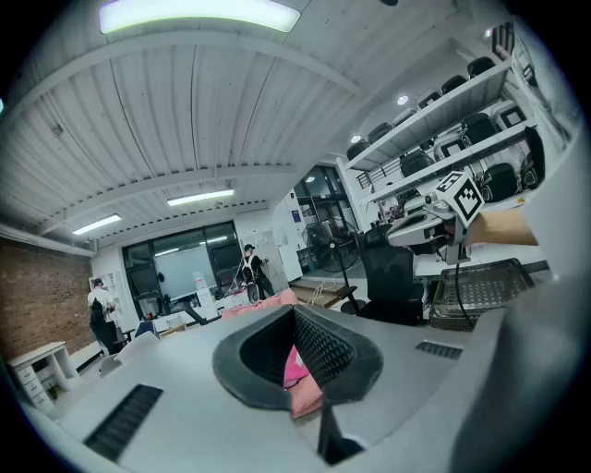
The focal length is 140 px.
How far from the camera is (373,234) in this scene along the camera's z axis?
1.182 meters

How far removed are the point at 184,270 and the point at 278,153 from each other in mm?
3828

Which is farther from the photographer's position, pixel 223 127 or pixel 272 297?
pixel 223 127

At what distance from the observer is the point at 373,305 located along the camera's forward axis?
110.9 centimetres

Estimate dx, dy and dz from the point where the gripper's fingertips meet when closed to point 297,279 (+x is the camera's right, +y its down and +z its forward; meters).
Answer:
(0.181, 1.218, 3.913)

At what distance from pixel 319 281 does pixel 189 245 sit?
3.730 metres

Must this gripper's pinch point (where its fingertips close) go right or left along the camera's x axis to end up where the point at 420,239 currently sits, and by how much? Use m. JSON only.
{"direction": "right", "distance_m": 0.211}

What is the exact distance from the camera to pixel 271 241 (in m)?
3.912

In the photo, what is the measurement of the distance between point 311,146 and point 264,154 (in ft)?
2.835

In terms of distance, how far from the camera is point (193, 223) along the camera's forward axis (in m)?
3.427

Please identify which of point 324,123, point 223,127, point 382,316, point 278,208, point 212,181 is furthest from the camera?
point 278,208

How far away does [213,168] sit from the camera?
2.030m

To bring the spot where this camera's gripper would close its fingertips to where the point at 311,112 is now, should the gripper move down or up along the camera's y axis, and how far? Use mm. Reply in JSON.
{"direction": "up", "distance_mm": 1797}

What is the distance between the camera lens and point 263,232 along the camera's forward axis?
387.3 cm

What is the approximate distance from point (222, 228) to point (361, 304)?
410.1 centimetres

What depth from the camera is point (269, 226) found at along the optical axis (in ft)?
14.384

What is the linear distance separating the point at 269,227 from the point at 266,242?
0.706m

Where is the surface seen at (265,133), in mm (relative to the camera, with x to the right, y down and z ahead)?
(-382, -1527, 1764)

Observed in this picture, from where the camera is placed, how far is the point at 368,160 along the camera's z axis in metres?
1.321

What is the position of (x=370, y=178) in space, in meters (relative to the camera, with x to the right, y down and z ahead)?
(1.084, -0.794, 1.673)

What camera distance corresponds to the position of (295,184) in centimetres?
330.0

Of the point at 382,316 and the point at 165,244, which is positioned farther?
the point at 165,244

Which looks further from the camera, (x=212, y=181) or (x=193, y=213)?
(x=193, y=213)

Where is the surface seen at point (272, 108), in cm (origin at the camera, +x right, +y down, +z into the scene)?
(-23.1, -160.6, 136.9)

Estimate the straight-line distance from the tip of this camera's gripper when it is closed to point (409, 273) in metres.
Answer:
1.275

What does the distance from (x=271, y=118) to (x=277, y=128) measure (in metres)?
0.222

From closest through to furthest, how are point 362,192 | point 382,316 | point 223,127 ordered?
point 382,316, point 223,127, point 362,192
